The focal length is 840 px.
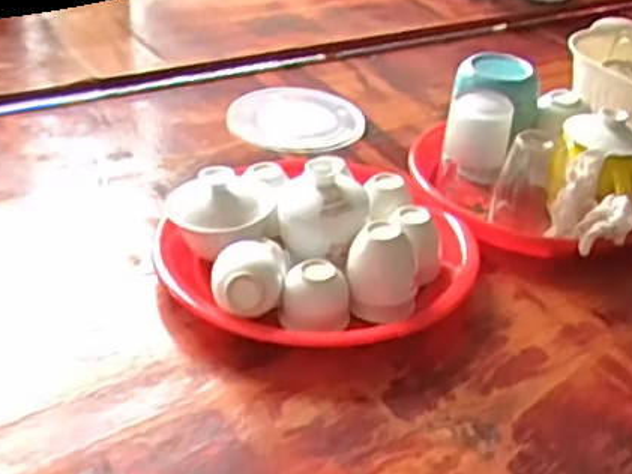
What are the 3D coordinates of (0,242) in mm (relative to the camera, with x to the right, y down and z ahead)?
(-264, 4, 752)

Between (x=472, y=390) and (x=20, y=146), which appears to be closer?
(x=472, y=390)

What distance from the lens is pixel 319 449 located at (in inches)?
21.61

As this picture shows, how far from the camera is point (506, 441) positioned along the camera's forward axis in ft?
1.82

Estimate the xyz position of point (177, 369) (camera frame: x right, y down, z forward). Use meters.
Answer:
(-0.095, 0.093, 0.606)

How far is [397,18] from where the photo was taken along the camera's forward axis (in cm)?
119.6

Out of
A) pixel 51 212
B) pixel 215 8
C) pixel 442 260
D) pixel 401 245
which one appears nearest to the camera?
pixel 401 245

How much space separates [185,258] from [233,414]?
0.533ft

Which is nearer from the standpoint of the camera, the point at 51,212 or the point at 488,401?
the point at 488,401

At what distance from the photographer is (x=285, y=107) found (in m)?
0.93

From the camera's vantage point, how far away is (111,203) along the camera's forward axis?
795 millimetres

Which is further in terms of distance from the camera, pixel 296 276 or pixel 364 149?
pixel 364 149

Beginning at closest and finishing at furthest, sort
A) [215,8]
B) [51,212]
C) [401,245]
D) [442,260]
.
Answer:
1. [401,245]
2. [442,260]
3. [51,212]
4. [215,8]

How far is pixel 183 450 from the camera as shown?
1.784 ft

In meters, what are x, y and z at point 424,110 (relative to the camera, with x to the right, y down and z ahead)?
(0.122, -0.143, 0.943)

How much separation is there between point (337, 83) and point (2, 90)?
1.189 ft

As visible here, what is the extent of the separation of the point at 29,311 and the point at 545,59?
80.2 cm

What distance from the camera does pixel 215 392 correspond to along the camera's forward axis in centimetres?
58.9

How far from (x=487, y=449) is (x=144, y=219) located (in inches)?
15.16

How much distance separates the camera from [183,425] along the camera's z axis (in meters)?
0.56

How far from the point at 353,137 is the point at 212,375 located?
376 mm

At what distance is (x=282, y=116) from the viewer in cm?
91.8

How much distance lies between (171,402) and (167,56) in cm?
59.0
